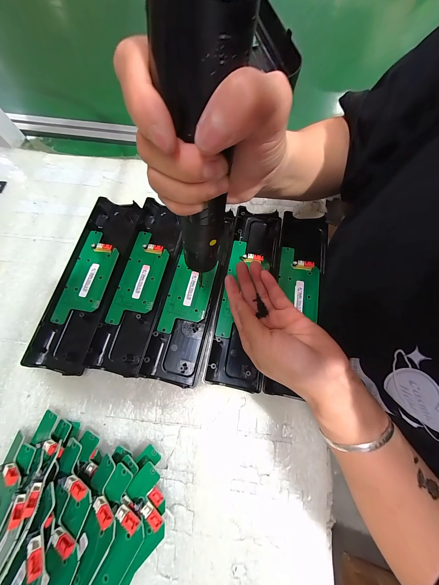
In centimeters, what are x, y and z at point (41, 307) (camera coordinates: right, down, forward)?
(-24.1, 2.0, 28.7)

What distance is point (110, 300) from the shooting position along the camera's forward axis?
0.281 m

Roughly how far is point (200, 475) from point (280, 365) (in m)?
0.164

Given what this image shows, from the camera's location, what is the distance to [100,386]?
10.07 inches

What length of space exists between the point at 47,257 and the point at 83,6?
0.912 metres

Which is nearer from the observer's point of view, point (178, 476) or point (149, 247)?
point (178, 476)

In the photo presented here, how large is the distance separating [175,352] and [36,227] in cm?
29.9

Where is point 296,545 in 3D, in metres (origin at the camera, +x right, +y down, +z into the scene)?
(0.076, 0.249, 0.208)

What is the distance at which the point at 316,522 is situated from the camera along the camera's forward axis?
21.2cm

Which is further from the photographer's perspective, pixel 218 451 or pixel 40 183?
pixel 40 183

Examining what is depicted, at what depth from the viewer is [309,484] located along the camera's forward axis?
0.725 feet

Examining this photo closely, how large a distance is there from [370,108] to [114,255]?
1.116ft

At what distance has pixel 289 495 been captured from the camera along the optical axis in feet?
0.720

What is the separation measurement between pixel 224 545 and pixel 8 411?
278 mm

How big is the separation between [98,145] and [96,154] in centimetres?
2.2

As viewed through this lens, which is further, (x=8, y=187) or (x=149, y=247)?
(x=8, y=187)

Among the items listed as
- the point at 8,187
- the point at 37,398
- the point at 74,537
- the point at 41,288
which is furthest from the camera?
the point at 8,187

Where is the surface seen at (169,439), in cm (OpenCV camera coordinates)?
(-5.6, 16.5, 23.8)

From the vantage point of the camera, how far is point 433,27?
64.2 centimetres

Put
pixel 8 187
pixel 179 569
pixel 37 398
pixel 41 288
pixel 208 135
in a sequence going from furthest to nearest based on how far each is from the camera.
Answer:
pixel 8 187
pixel 41 288
pixel 37 398
pixel 179 569
pixel 208 135

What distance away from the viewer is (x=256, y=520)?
21.3 centimetres

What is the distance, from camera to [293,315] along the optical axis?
0.215 m

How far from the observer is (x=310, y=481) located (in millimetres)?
222
